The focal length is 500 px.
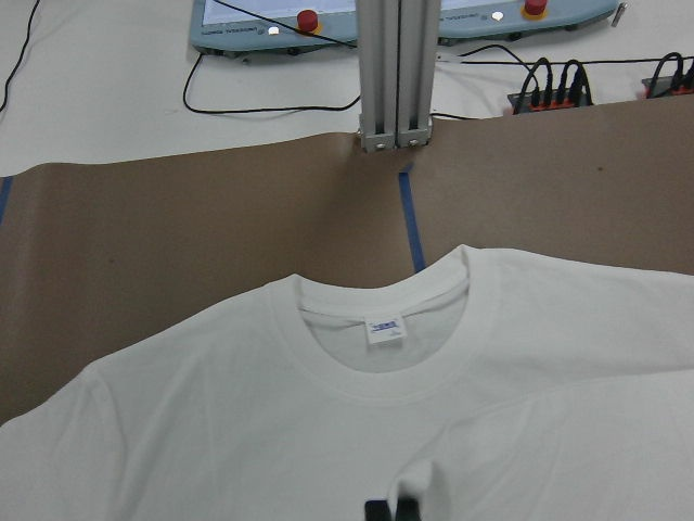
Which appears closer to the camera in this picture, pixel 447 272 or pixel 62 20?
pixel 447 272

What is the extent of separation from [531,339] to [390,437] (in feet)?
0.449

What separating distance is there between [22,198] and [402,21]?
405 millimetres

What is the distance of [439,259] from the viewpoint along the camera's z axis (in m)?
0.439

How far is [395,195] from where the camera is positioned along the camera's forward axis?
475 mm

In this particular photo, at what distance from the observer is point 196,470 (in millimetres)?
369

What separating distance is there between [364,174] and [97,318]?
0.275 metres

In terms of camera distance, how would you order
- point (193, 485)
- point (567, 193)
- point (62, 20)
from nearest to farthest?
point (193, 485)
point (567, 193)
point (62, 20)

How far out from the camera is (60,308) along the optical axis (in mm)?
440

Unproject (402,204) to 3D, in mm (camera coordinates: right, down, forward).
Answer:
(51, -51, 470)

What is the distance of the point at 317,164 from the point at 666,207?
0.324 meters

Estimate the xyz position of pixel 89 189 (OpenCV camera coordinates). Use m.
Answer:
(-0.259, -0.069, 0.500)

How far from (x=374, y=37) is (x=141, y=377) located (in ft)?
1.069

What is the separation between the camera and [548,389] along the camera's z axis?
1.246 feet

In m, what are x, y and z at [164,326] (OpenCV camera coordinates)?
(-0.157, 0.057, 0.427)

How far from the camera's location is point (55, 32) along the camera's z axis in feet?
2.594

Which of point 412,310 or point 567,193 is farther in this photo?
point 567,193

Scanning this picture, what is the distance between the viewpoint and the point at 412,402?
383 millimetres

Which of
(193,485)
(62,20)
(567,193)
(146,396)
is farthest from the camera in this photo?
(62,20)

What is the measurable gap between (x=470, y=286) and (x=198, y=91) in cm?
49.7

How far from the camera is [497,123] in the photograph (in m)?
0.508

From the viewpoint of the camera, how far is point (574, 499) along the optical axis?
13.41 inches

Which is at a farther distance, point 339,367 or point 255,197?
point 255,197
